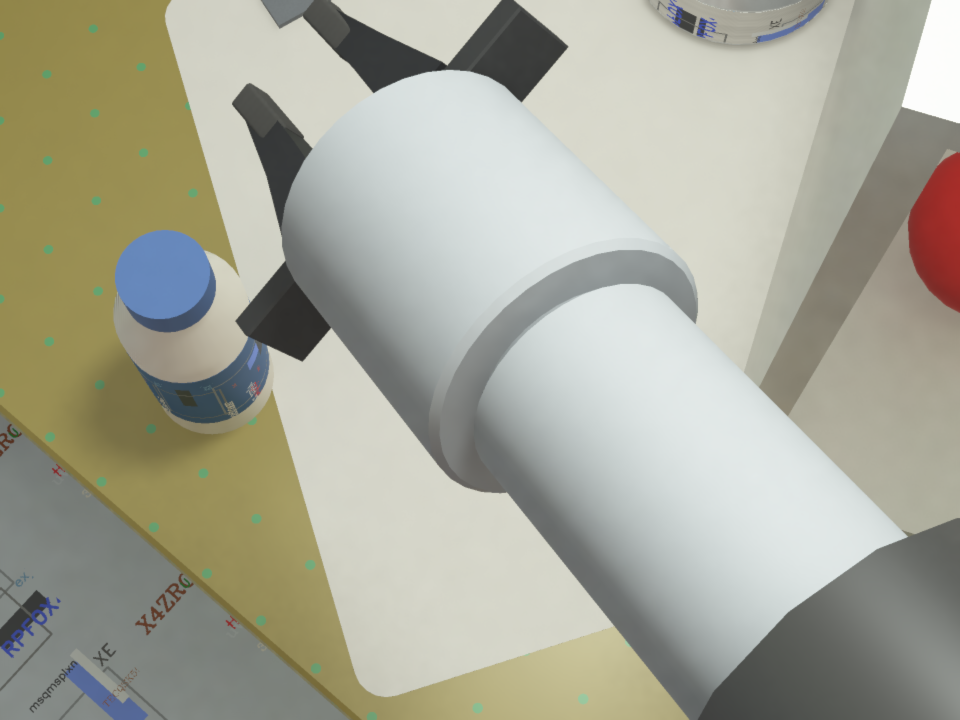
| depth of pixel (847, 358) | 0.640 meters. |
| the bottle at pixel (190, 333) observed depth | 0.561 meters. |
| pixel (196, 31) distance to camera | 0.696 meters. |
| real distance pixel (658, 45) to the bottle at pixel (190, 333) | 0.241 meters. |
| depth to pixel (658, 45) | 0.693 meters. |
